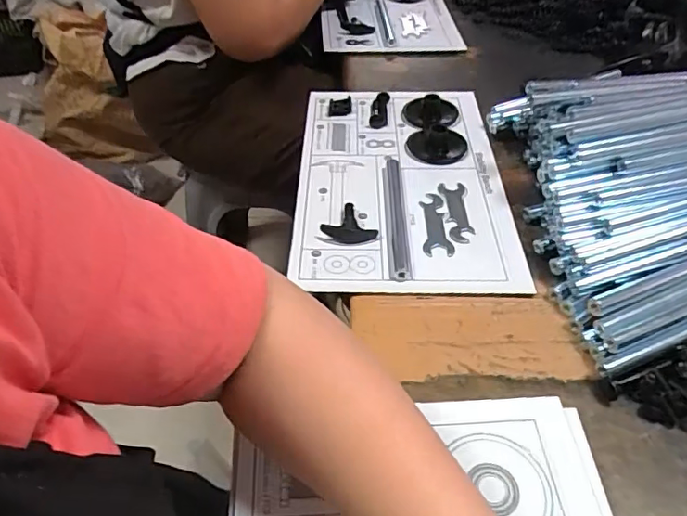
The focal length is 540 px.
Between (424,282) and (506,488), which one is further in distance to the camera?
(424,282)

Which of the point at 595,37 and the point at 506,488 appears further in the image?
the point at 595,37

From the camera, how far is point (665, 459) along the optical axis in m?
0.39

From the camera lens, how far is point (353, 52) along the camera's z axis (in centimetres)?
86.9

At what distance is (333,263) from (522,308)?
178mm

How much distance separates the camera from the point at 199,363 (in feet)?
0.87

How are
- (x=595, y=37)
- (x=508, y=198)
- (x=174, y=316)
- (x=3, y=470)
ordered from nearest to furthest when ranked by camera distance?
(x=3, y=470)
(x=174, y=316)
(x=508, y=198)
(x=595, y=37)

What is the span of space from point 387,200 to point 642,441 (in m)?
0.32

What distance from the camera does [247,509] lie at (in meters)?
0.34

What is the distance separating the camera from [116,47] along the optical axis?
95.0cm

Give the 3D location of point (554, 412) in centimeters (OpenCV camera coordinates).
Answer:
(14.9, 10.8, 38.1)

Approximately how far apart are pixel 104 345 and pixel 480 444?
0.26m

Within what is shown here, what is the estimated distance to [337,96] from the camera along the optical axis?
0.75 metres

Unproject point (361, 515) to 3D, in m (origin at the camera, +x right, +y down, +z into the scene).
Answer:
(0.009, 0.128, 0.270)

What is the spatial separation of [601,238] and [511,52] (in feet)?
1.58

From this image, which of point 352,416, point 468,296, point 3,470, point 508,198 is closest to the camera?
point 3,470

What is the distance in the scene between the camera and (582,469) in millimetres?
354

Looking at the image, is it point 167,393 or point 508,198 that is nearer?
point 167,393

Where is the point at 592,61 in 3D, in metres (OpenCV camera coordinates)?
(0.376, -0.295, 0.817)

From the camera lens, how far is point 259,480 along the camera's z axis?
13.55 inches

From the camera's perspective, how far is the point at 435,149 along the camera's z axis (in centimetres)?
65.5

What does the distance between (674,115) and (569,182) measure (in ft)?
0.45

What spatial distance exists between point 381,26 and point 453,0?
0.17m
